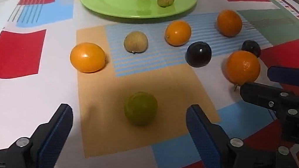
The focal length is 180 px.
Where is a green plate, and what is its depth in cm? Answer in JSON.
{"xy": [101, 1], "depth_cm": 30.0}
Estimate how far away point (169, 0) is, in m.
0.276
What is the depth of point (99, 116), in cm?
15.7
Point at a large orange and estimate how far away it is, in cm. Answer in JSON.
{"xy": [242, 66], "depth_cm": 15.5}
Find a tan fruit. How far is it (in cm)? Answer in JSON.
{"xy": [135, 42], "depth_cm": 20.2}
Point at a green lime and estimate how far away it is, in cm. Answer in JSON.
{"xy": [140, 108], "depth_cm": 14.0}
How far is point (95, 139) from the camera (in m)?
0.141
